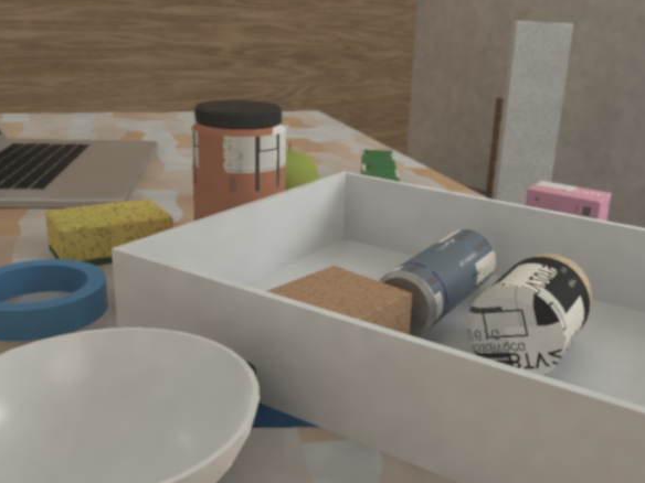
Depth reading at the can located at (443, 276) (inches)?
Close to 20.5 inches.

Depth reading at the jar located at (531, 313) (inches)?
Close to 17.3 inches.

Depth reading at point (126, 455) (inches)?
Close to 15.0 inches.

Depth reading at point (115, 459) (inches)?
Close to 14.9 inches.

Depth reading at point (233, 196) (inches)?
Close to 24.0 inches.

Depth reading at point (103, 428) (inches)?
Close to 15.7 inches.

What's the range from the camera to point (514, 460) (inches)?
Maybe 13.6 inches.

